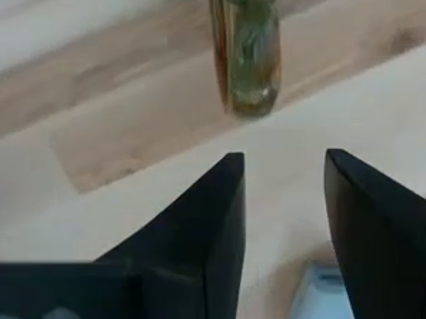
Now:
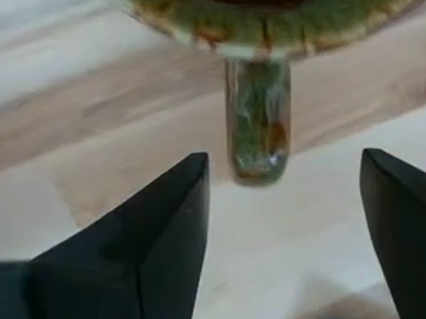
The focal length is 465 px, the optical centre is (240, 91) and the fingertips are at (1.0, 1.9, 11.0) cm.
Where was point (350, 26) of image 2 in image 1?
out of view
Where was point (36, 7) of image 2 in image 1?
out of view
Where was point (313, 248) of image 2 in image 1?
[298, 196]
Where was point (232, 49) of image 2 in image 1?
out of view
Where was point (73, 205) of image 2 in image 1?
[70, 168]
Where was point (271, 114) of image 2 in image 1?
[264, 49]
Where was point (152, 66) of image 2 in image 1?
[136, 33]
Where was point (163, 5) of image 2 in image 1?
out of view
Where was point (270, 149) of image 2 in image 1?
[265, 81]
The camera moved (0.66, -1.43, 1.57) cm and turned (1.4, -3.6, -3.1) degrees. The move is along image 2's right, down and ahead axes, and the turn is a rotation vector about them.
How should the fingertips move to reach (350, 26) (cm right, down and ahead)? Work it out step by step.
In image 1: out of view, so can't triangulate
Depth ≈ 9.7 cm
Right of the camera = (x − centre x) × depth ÷ focal length = (350 − 240) × 9.7 ÷ 465 = 2.3 cm
Down from the camera = (y − centre y) × depth ÷ focal length = (26 − 91) × 9.7 ÷ 465 = -1.4 cm
Offset = (right, down, depth) − fingertips = (2.3, -1.4, 9.7) − (1.0, 1.9, 11.0) = (1.3, -3.3, -1.3) cm
If I closed now, would that point be between the fingertips? no
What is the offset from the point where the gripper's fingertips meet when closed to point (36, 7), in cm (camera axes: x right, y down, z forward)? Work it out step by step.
In image 1: out of view, so can't triangulate
Depth ≈ 19.5 cm
Right of the camera = (x − centre x) × depth ÷ focal length = (36 − 240) × 19.5 ÷ 465 = -8.6 cm
Down from the camera = (y − centre y) × depth ÷ focal length = (7 − 91) × 19.5 ÷ 465 = -3.5 cm
Offset = (right, down, depth) − fingertips = (-8.6, -3.5, 19.5) − (1.0, 1.9, 11.0) = (-9.6, -5.4, 8.5) cm
If I closed now, would that point be between the fingertips? no
